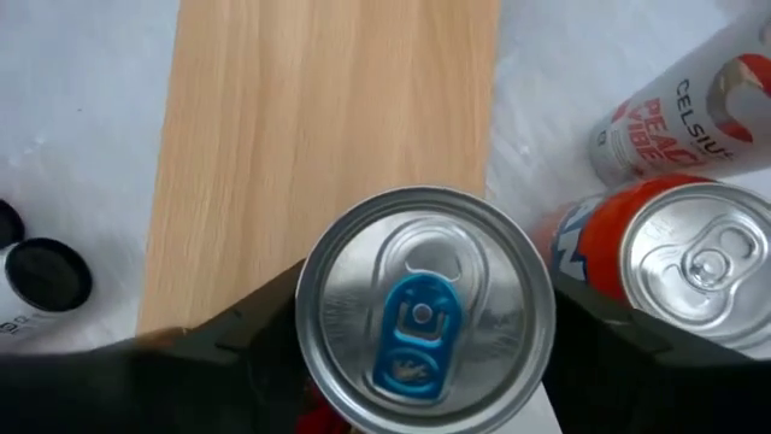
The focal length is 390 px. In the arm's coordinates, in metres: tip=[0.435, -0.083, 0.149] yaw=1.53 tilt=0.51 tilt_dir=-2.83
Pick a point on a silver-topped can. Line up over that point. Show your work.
Silver-topped can: at (424, 310)
Going straight down, the gripper lands at: (423, 283)
Gap right in the picture ≈ 0.002 m
Gap up in the picture ≈ -0.004 m
Picture right, in the arm's axes = (cos(yaw), sin(yaw)) = (cos(1.53), sin(1.53)) = (0.041, 0.999)
Picture up, in the arm's axes = (-sin(yaw), cos(yaw)) = (-0.999, 0.041)
Move = gap right × picture right + gap up × picture up = 0.002 × (0.041, 0.999) + (-0.004) × (-0.999, 0.041) = (0.004, 0.002) m
New position = tip + move = (0.435, -0.083) + (0.004, 0.002) = (0.439, -0.081) m
Length of the move = √(0.004² + 0.002²) = 0.004 m
Lined up before moving (within 0.02 m)? 0.004 < 0.02, so yes
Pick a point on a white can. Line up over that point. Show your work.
White can: at (675, 109)
Going straight down, the gripper lands at: (423, 283)
Gap right in the picture ≈ 0.095 m
Gap up in the picture ≈ 0.067 m
Picture right, in the arm's axes = (cos(yaw), sin(yaw)) = (cos(1.53), sin(1.53)) = (0.041, 0.999)
Picture up, in the arm's axes = (-sin(yaw), cos(yaw)) = (-0.999, 0.041)
Move = gap right × picture right + gap up × picture up = 0.095 × (0.041, 0.999) + 0.067 × (-0.999, 0.041) = (-0.063, 0.098) m
New position = tip + move = (0.435, -0.083) + (-0.063, 0.098) = (0.372, 0.015) m
Length of the move = √((-0.063)² + 0.098²) = 0.117 m
Lined up before moving (within 0.02 m)? 0.117 ≥ 0.02, so no
